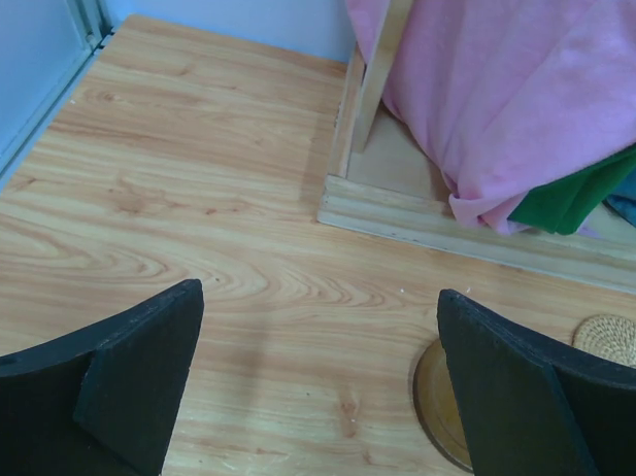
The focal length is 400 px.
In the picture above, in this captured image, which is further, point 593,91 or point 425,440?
point 425,440

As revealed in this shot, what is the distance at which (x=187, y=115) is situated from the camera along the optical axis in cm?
42.4

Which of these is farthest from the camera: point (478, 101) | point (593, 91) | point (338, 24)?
point (338, 24)

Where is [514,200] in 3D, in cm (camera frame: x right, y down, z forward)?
(14.1, -2.7, 28.7)

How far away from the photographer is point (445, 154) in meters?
0.36

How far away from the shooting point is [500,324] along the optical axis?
0.340 ft

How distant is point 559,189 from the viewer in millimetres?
276

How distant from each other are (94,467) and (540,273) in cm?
40.8

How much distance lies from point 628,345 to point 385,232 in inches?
9.55

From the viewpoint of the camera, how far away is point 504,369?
93 mm

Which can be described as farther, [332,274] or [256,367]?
[332,274]

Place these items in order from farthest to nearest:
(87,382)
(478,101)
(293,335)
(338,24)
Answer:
1. (338,24)
2. (293,335)
3. (478,101)
4. (87,382)

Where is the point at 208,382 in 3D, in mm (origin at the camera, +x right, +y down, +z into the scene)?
(-80, 106, 292)

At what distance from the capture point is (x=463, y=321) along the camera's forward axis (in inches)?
4.78

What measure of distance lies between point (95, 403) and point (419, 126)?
0.40m

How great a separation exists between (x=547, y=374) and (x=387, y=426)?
9.71 inches

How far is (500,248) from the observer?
0.37 metres

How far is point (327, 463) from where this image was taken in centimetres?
27.6

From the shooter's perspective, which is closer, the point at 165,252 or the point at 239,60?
the point at 165,252

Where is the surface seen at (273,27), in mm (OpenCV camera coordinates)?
(-54, -255, 489)

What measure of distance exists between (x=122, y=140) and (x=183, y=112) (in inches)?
2.75

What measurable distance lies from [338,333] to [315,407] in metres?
0.06

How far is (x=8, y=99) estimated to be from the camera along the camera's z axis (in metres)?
0.41
